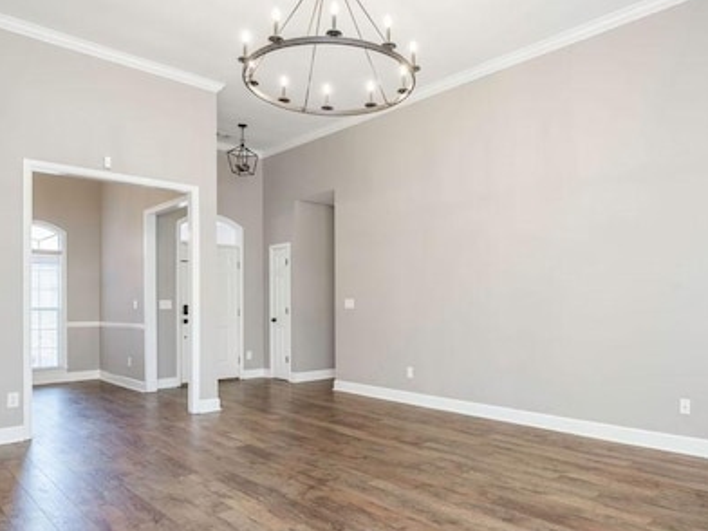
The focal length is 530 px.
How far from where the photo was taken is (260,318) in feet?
27.9

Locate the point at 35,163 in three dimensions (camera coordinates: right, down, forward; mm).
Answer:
(-2757, -861, 4897)

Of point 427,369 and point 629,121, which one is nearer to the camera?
point 629,121

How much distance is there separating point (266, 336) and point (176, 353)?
1.42m

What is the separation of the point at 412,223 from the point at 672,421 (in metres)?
3.38

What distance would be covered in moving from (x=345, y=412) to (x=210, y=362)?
1.56 meters

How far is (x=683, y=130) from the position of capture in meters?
4.03

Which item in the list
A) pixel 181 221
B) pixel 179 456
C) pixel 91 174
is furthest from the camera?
pixel 181 221

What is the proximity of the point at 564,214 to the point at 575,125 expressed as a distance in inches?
30.7

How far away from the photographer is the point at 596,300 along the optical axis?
4461mm

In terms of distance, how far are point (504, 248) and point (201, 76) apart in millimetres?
3637

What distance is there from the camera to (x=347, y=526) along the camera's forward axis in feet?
8.89

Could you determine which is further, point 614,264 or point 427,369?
point 427,369

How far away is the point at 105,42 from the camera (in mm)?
5217

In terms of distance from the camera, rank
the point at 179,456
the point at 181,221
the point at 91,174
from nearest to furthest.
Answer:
the point at 179,456, the point at 91,174, the point at 181,221

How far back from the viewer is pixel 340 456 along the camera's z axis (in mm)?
4010

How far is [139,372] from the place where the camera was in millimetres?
7377

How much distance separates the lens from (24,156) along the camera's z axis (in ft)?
15.9

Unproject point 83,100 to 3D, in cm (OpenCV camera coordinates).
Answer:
(-247, -149, 521)

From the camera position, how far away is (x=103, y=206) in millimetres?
8726

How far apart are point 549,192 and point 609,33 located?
1.37m

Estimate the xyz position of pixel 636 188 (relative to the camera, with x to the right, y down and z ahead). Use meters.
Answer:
(2.33, -0.62, 4.28)

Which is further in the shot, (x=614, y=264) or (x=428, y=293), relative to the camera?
(x=428, y=293)
